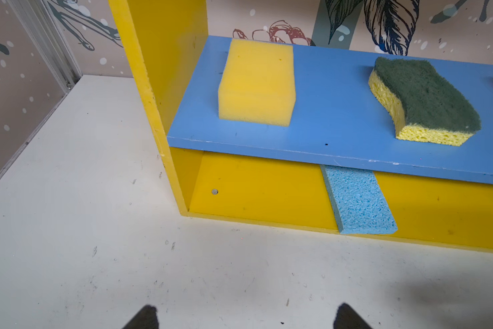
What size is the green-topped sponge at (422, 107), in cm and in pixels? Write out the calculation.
True span ≈ 12.2 cm
Edge pixels: (381, 57), (453, 145)
Apparent span = √((453 − 381)² + (145 − 57)²) = 114 px
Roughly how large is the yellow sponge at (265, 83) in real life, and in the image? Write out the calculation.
True span ≈ 6.9 cm
Edge pixels: (222, 77), (294, 87)
Apparent span = √((294 − 222)² + (87 − 77)²) = 73 px
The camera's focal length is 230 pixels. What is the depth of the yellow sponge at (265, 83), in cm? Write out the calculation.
Distance = focal length × true span ÷ apparent span = 230 × 6.9 ÷ 73 = 21.7 cm
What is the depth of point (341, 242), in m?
0.313
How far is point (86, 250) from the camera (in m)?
0.291
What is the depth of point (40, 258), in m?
0.283
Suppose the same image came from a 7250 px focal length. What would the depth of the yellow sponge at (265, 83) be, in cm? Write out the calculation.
Distance = focal length × true span ÷ apparent span = 7250 × 6.9 ÷ 73 = 685.3 cm
